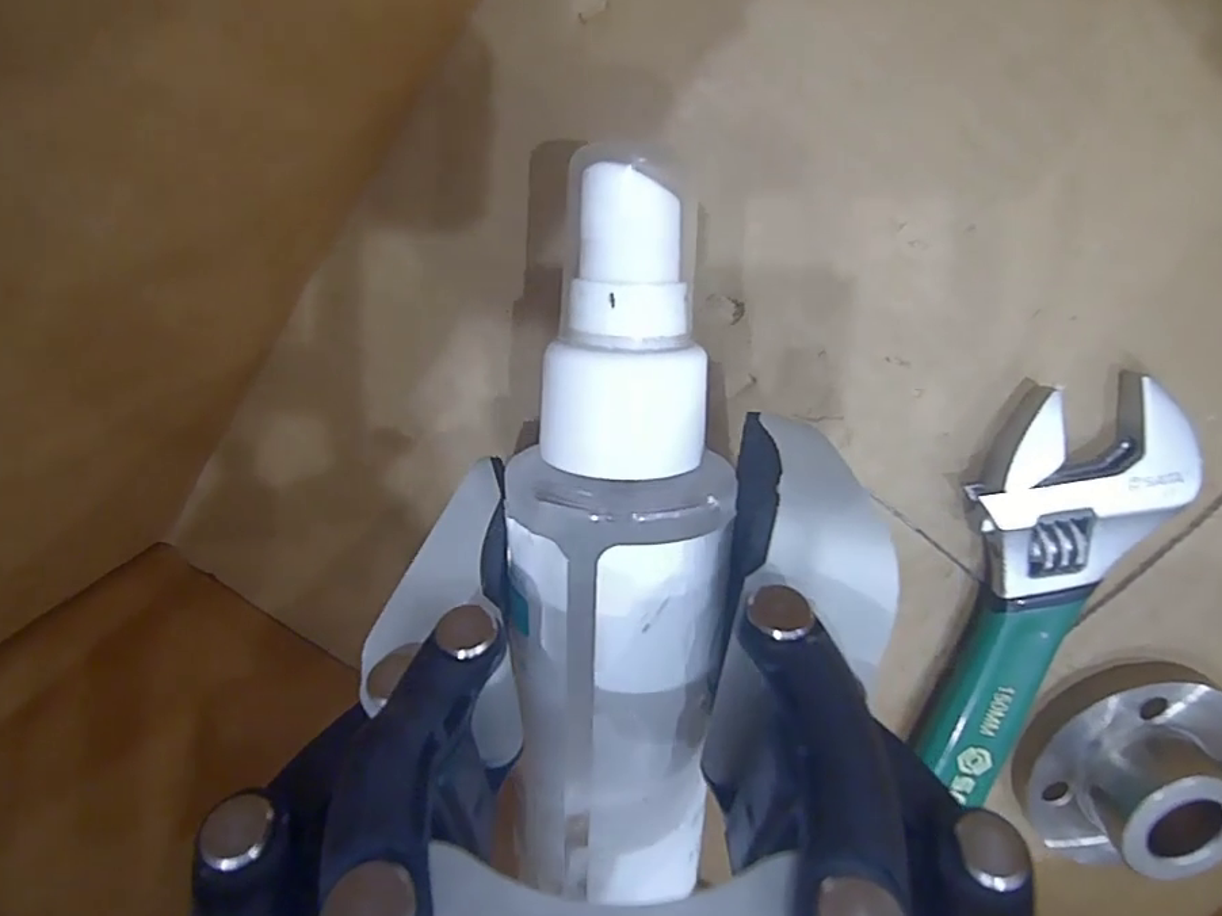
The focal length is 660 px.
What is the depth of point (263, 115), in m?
0.081
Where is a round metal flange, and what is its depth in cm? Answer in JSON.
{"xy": [1144, 787], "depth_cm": 13.2}
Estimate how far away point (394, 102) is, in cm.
10.9
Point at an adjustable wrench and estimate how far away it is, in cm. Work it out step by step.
Position in the image: (1035, 595)
Edge pixels: (929, 697), (1151, 378)
Size in the image = sqrt((1151 - 929)^2 + (697 - 378)^2) = 389 px
Actual size: about 8.2 cm
Depth = focal length * actual size / size in the image = 660 * 8.2 / 389 = 13.9 cm
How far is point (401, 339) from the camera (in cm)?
13.0
